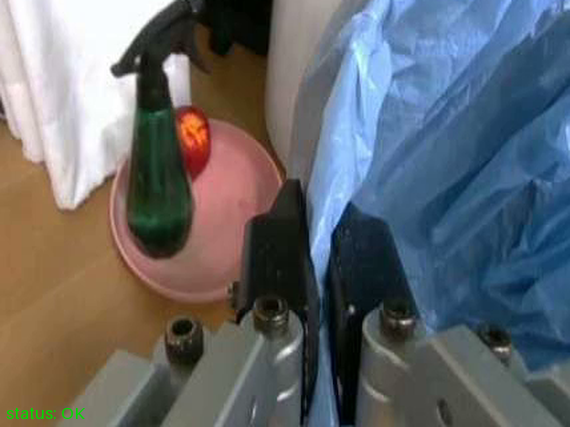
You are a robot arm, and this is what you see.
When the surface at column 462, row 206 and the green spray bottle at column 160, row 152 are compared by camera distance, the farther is the green spray bottle at column 160, row 152.
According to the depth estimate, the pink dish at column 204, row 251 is 53.3cm from the camera.
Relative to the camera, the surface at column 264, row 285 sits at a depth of 9.9cm.
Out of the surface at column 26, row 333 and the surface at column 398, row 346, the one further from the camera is the surface at column 26, row 333.
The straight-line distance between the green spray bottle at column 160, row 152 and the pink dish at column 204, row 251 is 12.3cm.
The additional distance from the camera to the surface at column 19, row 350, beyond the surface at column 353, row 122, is 34.4cm.
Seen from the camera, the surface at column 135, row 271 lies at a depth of 49.1cm.
